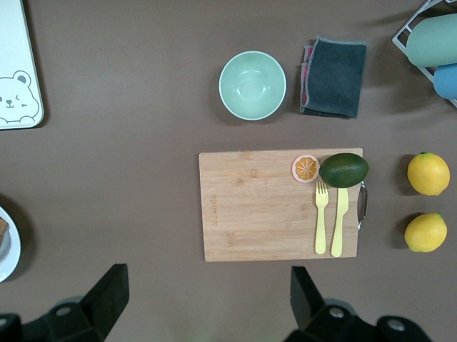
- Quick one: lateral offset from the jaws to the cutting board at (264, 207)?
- right 3.4 in
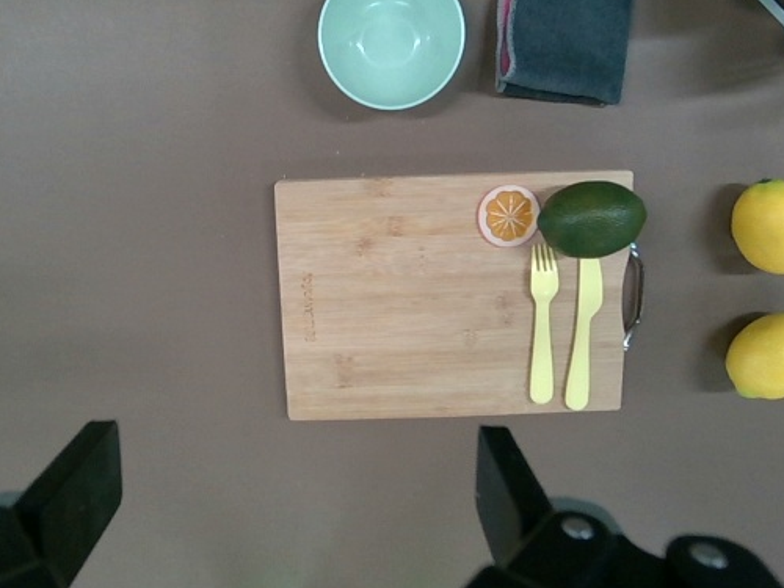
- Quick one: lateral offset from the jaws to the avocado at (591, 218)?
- right 8.6 in
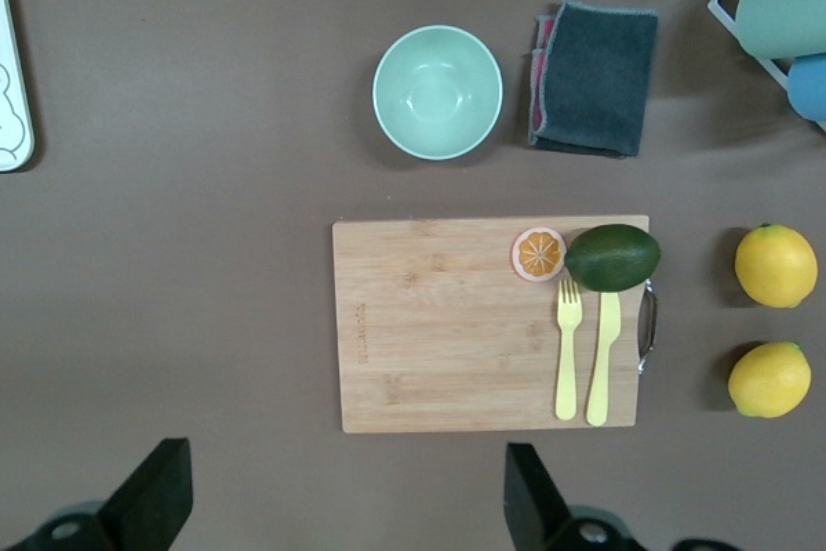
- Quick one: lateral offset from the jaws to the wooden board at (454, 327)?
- right 3.4 in
